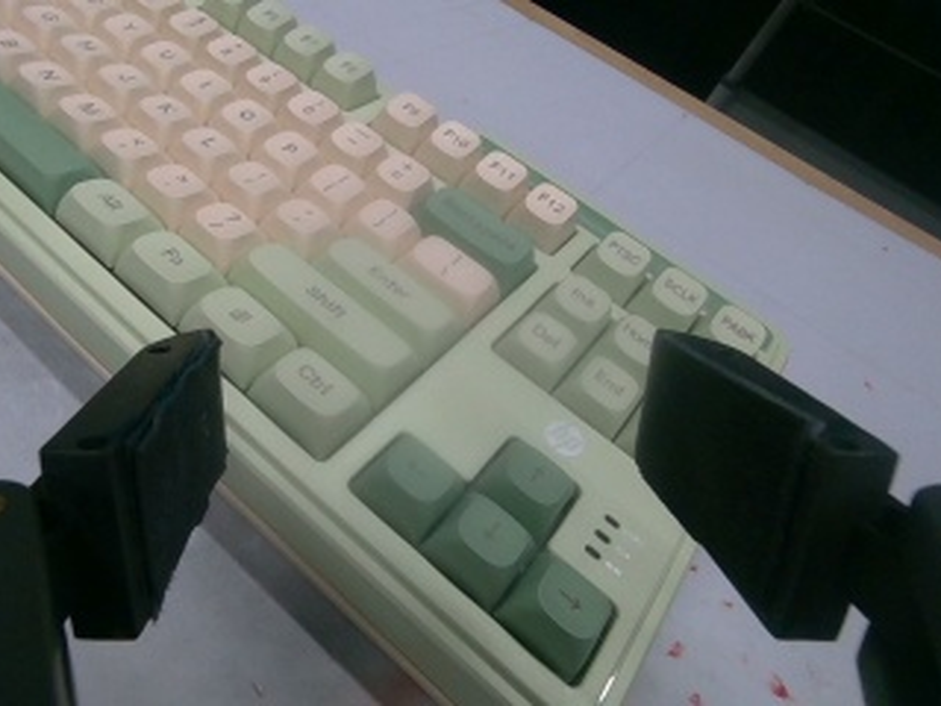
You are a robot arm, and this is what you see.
(1) Sweeping sideways from the photo's centre, which direction gets you to the edge without ever passing the Ctrl key seen at (310,386), right or left?
A) left
B) right
Solution: B
(2) If I nudge the Ctrl key seen at (310,386) away from the arrow keys seen at (486,530), which way does it travel in the photo, left or right?
A) right
B) left
Solution: B
(3) If someone viewed this photo upside down, would the arrow keys seen at (486,530) look lower than the Ctrl key seen at (310,386) to them?
A) yes
B) no
Solution: B
